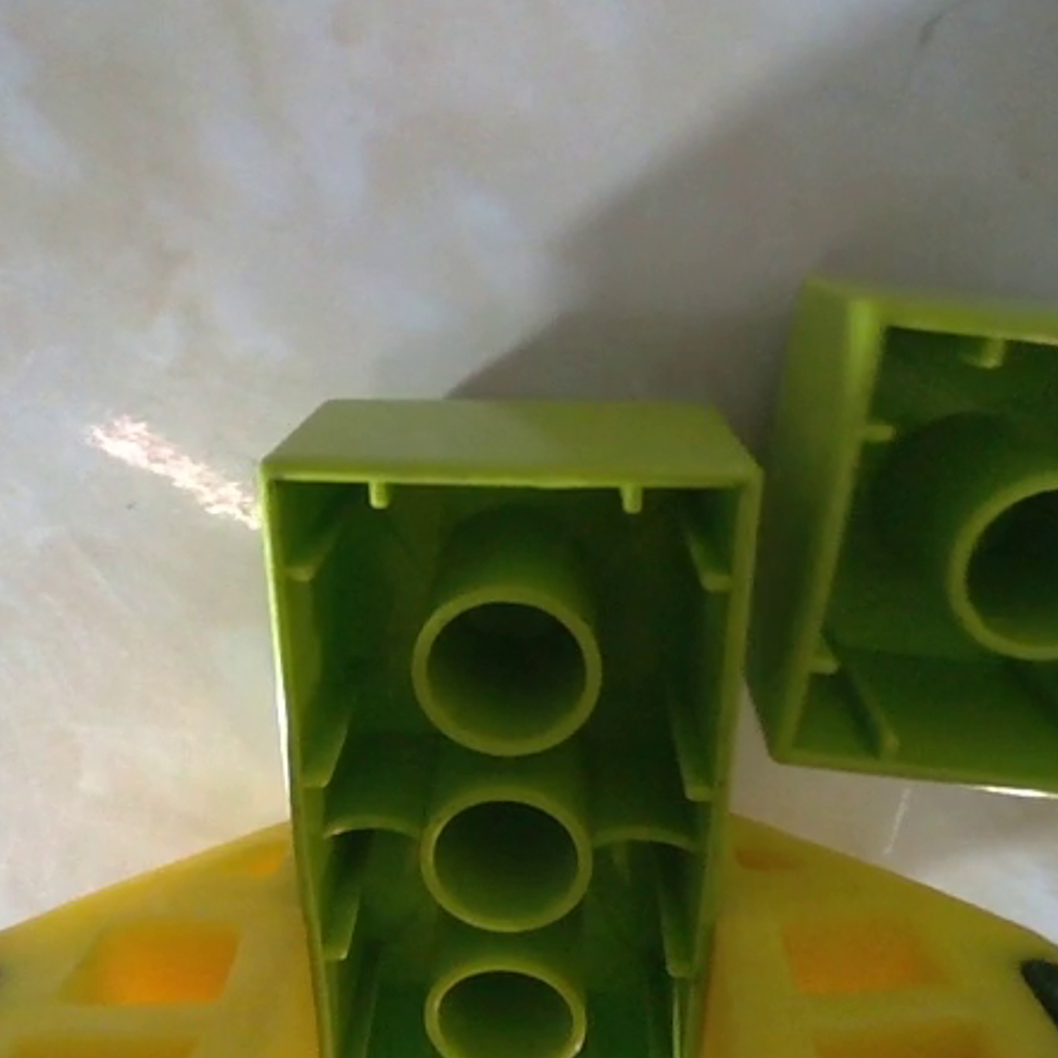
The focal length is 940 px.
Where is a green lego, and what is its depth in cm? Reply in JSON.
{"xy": [509, 583], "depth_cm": 6.6}
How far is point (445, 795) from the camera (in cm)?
7.3
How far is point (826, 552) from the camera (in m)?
0.061
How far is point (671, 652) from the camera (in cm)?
7.8
